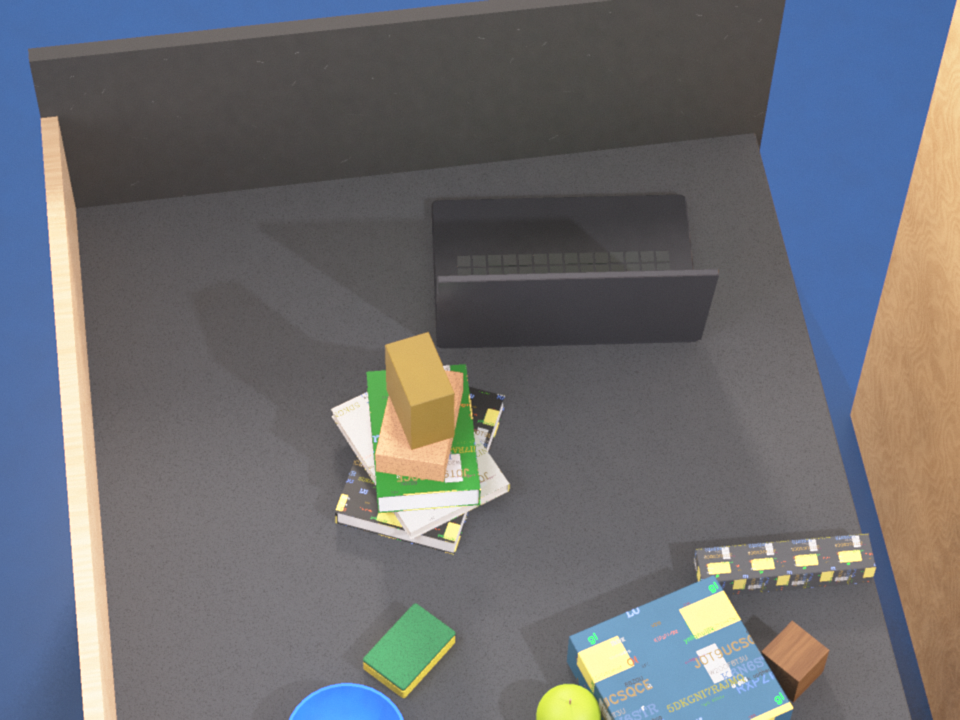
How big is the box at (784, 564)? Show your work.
Actual size ≈ 20.6 cm
Edge pixels: (695, 573), (873, 557)
Apparent size = √((873 - 695)² + (573 - 557)²) = 179 px
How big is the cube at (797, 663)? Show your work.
Actual size ≈ 6.5 cm
Edge pixels: (773, 640), (814, 680)
Apparent size = √((814 - 773)² + (680 - 640)²) = 57 px
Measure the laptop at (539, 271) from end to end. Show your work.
Actual size ≈ 32.2 cm
Edge pixels: (434, 274), (693, 267)
Apparent size = √((693 - 434)² + (274 - 267)²) = 259 px
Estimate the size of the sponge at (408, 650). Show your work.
Actual size ≈ 9.7 cm
Edge pixels: (380, 681), (437, 619)
Apparent size = √((437 - 380)² + (681 - 619)²) = 84 px
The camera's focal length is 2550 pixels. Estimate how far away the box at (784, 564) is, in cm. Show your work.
Depth = focal length · actual size / apparent size = 2550 · 20.6 / 179 = 293.5 cm
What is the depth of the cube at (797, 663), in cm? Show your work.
Depth = focal length · actual size / apparent size = 2550 · 6.5 / 57 = 290.8 cm
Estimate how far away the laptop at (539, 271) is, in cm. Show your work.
Depth = focal length · actual size / apparent size = 2550 · 32.2 / 259 = 317.0 cm
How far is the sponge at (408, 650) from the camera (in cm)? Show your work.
Depth = focal length · actual size / apparent size = 2550 · 9.7 / 84 = 294.5 cm
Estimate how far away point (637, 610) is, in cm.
284.0
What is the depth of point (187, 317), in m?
3.12
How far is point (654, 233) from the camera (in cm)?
318.8
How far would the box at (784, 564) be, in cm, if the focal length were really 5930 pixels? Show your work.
Depth = focal length · actual size / apparent size = 5930 · 20.6 / 179 = 682.4 cm
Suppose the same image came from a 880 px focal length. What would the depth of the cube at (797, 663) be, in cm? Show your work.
Depth = focal length · actual size / apparent size = 880 · 6.5 / 57 = 100.4 cm
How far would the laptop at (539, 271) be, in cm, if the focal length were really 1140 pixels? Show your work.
Depth = focal length · actual size / apparent size = 1140 · 32.2 / 259 = 141.7 cm
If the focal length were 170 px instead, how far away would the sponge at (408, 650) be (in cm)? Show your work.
Depth = focal length · actual size / apparent size = 170 · 9.7 / 84 = 19.6 cm
